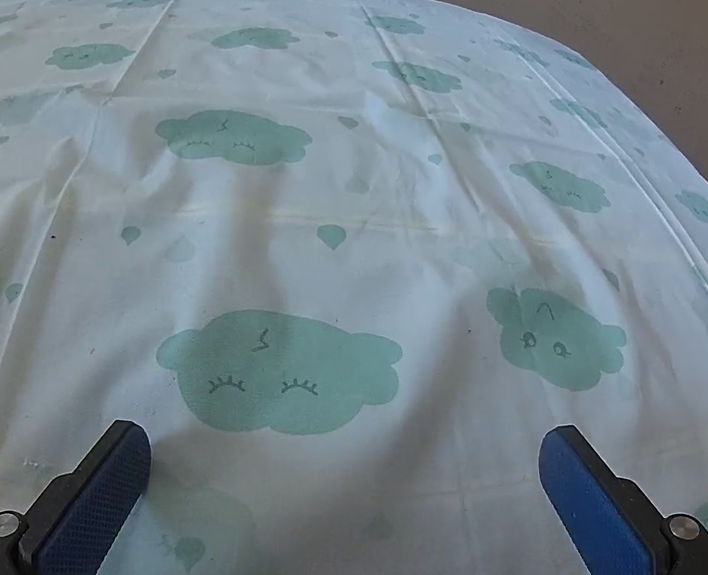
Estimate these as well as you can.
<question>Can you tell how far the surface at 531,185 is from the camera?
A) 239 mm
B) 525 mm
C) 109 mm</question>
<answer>A) 239 mm</answer>
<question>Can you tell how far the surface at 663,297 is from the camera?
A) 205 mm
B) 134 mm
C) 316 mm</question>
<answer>A) 205 mm</answer>
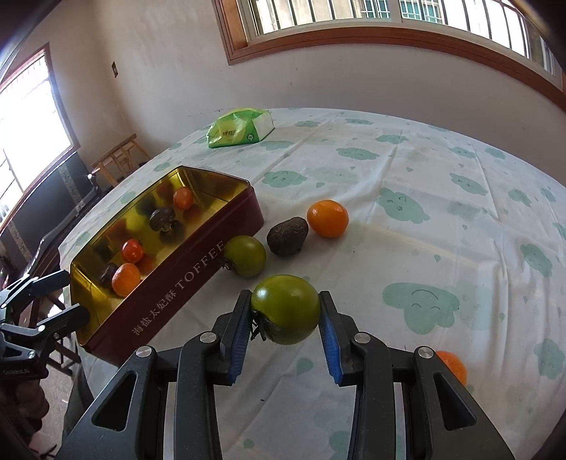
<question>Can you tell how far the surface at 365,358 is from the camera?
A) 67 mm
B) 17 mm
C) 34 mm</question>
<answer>A) 67 mm</answer>
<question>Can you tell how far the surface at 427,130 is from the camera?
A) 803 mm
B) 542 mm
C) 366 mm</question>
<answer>C) 366 mm</answer>
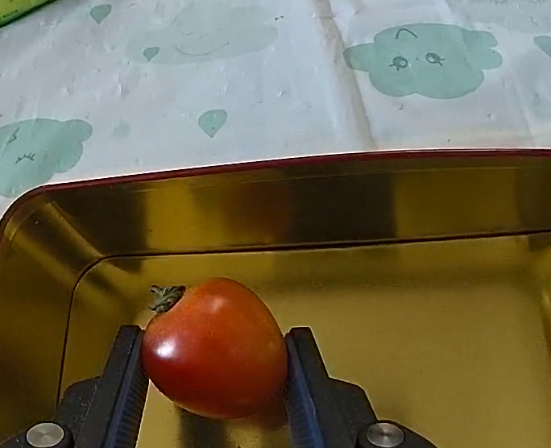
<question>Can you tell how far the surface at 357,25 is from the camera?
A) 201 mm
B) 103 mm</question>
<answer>A) 201 mm</answer>
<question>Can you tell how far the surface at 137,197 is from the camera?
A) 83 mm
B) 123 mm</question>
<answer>B) 123 mm</answer>
